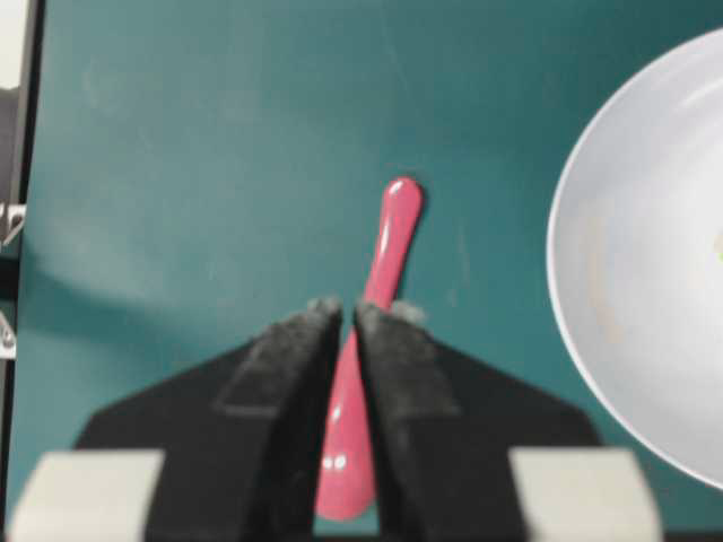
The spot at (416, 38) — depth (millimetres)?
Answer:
Roughly 297 mm.
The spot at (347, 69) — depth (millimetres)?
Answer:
Roughly 303 mm.
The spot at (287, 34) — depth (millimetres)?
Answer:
Roughly 307 mm.
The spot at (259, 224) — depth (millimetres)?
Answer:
Roughly 314 mm.
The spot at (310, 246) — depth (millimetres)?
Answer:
Roughly 310 mm.
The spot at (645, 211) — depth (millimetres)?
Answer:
Roughly 260 mm.
